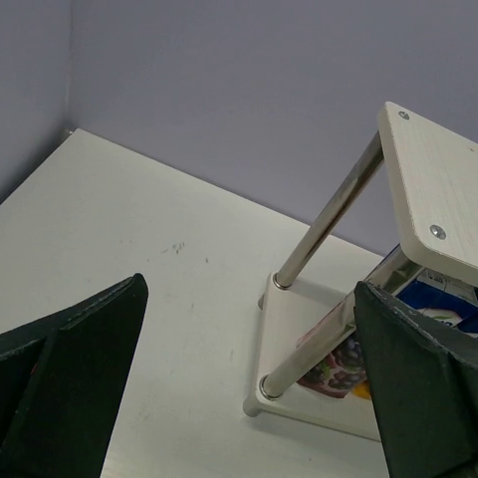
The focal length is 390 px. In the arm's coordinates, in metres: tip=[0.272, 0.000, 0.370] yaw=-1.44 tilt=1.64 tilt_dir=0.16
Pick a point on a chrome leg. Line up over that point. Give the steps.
Chrome leg: pixel (395, 273)
Where the gripper would land: below the image
Offset right in the image ≈ 0.131 m
Offset up in the image ≈ 0.091 m
Image right, in the arm's axes = (cos(yaw), sin(yaw)) = (cos(-1.44), sin(-1.44)) = (0.130, -0.991)
Image up, in the arm's axes = (-sin(yaw), cos(yaw)) = (0.991, 0.130)
Move = offset right × image right + offset up × image up = 0.131 × (0.130, -0.991) + 0.091 × (0.991, 0.130) = (0.107, -0.118) m
Goal = tip + move = (0.272, 0.000) + (0.107, -0.118) = (0.379, -0.118) m
Length of the move = √(0.107² + (-0.118)²) = 0.159 m
Lined up before the move (within 0.02 m)? 0.159 ≥ 0.02, so no
